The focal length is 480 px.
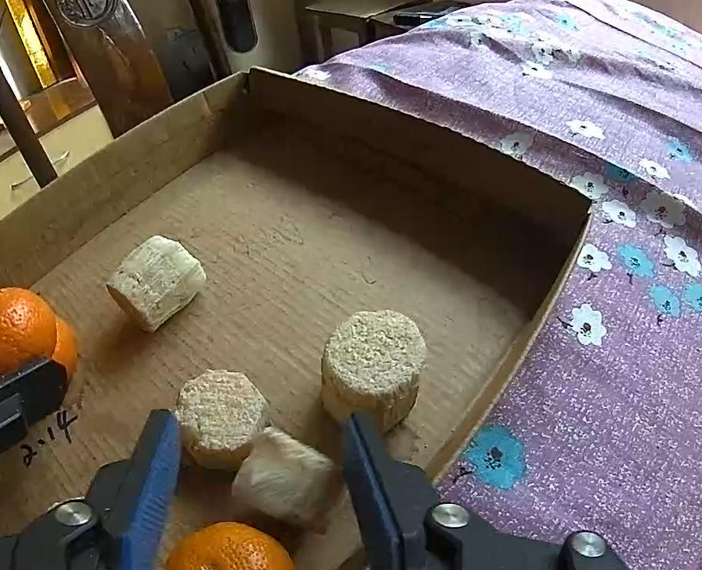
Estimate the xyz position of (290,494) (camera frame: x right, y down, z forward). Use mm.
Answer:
(-14, 56, 118)

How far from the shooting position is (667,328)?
7.24 inches

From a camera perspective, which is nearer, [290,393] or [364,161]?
[290,393]

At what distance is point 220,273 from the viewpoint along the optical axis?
0.20 meters

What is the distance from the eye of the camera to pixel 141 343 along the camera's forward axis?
0.578ft

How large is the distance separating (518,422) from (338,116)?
169 mm

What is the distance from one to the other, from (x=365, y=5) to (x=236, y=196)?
1415mm

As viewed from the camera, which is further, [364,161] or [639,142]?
[639,142]

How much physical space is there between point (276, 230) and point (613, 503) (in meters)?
0.18

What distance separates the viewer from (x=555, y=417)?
0.532 feet

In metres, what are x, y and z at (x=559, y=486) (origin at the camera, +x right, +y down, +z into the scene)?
(0.075, 0.067, 0.145)

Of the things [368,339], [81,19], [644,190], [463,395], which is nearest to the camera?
[368,339]

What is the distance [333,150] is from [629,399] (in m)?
0.19

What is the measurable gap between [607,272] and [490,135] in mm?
115

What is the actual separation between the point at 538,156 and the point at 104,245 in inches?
9.69

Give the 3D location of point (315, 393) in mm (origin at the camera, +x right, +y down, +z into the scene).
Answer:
(-12, 38, 164)

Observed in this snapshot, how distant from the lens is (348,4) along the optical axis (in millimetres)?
1374

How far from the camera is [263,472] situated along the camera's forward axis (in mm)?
119

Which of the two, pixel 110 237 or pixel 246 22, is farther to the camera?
pixel 246 22

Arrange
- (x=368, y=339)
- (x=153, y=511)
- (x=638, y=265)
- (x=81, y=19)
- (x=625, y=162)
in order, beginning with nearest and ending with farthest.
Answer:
(x=153, y=511)
(x=368, y=339)
(x=638, y=265)
(x=625, y=162)
(x=81, y=19)

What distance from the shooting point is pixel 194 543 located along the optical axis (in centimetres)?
10.4

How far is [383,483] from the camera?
0.09 meters

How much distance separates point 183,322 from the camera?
183mm
